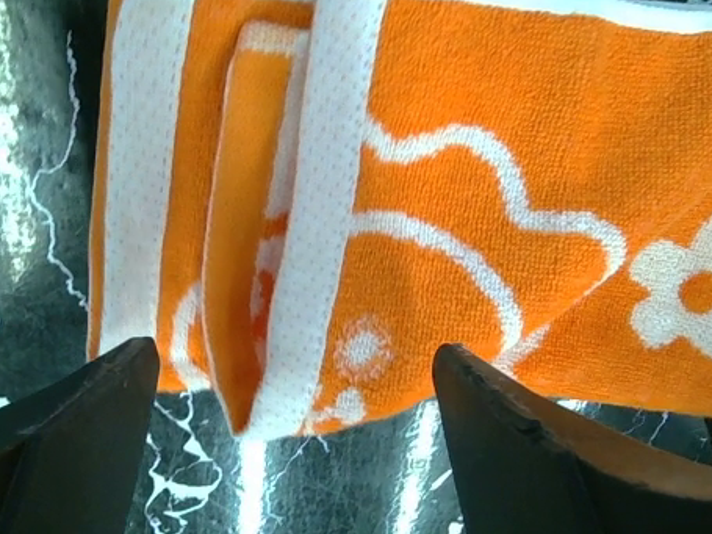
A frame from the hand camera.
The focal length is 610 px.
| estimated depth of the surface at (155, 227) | 6 inches |
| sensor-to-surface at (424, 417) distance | 9 inches |
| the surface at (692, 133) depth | 7 inches |
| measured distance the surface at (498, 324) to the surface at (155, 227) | 4 inches |
